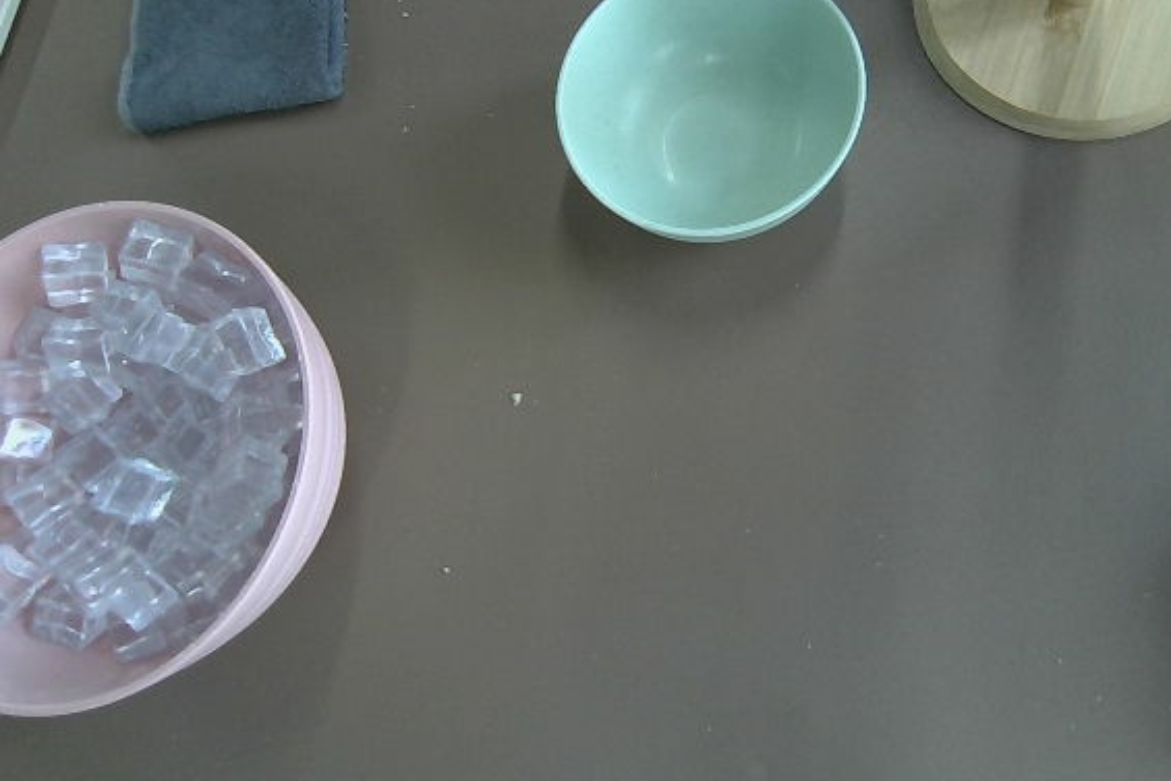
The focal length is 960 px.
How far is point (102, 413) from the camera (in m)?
0.429
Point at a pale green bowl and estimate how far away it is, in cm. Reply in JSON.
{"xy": [711, 88], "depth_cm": 46.4}
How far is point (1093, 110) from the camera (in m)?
0.433
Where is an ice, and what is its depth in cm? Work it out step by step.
Position in the image: (75, 268)
Edge pixels: (75, 243), (75, 305)
Apparent size = 305 − 243 = 62 px
True size ≈ 2.7 cm
Distance from the camera = focal length × true size ÷ apparent size = 960 × 2.7 ÷ 62 = 41.8 cm
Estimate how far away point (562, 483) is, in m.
0.435
